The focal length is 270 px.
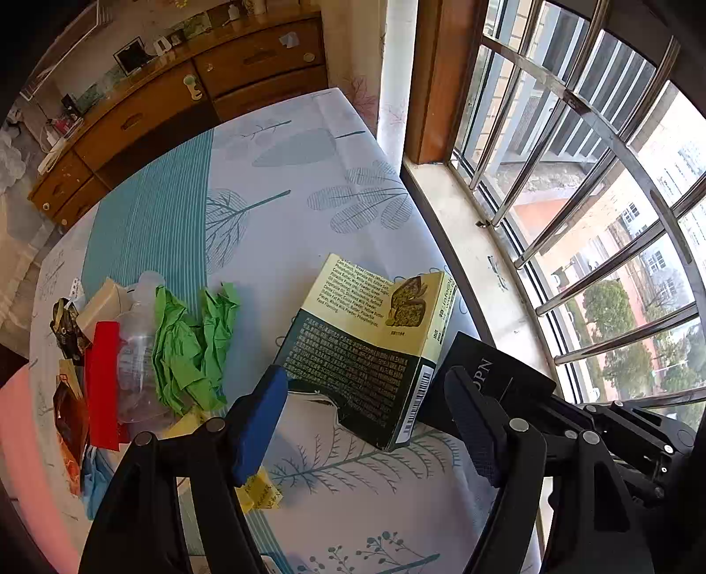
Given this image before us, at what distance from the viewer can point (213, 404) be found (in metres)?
0.126

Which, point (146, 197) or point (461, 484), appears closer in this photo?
point (461, 484)

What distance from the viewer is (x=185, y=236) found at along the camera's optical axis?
205mm

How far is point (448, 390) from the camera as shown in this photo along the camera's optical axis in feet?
0.350

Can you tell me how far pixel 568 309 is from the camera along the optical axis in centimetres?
46.8

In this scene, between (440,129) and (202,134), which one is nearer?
(202,134)

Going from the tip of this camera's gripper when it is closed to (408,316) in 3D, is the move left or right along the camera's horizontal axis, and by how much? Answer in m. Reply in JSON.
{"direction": "right", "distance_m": 0.024}

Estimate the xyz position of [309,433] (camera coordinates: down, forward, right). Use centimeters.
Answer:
(8.2, 15.2, -3.3)

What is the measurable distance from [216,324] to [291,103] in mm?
285

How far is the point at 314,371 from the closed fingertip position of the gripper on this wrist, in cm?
2.7

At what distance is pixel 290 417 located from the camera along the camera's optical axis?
0.511ft

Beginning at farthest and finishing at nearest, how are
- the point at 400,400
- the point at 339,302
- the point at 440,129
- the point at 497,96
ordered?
the point at 440,129 → the point at 497,96 → the point at 339,302 → the point at 400,400

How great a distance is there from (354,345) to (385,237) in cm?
8.8

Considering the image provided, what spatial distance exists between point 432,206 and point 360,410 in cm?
59.5

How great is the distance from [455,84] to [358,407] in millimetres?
645

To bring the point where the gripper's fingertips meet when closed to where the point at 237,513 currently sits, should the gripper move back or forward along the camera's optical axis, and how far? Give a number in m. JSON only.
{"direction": "back", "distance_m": 0.086}

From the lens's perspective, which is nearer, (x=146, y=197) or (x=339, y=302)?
(x=339, y=302)

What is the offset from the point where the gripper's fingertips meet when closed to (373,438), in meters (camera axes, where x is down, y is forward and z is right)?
(0.032, -0.010, 0.006)

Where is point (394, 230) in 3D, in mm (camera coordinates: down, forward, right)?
(-52, 195, 23)

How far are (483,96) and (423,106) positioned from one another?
14.7 cm

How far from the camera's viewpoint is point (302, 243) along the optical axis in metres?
0.195

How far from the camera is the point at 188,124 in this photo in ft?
1.779

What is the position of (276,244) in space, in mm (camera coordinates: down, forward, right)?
(-43, 196, -65)

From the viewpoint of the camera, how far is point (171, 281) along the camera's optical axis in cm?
19.1

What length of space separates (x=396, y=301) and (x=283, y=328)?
0.077 m

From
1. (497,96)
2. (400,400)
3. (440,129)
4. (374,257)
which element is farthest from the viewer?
(440,129)

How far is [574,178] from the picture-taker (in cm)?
97.2
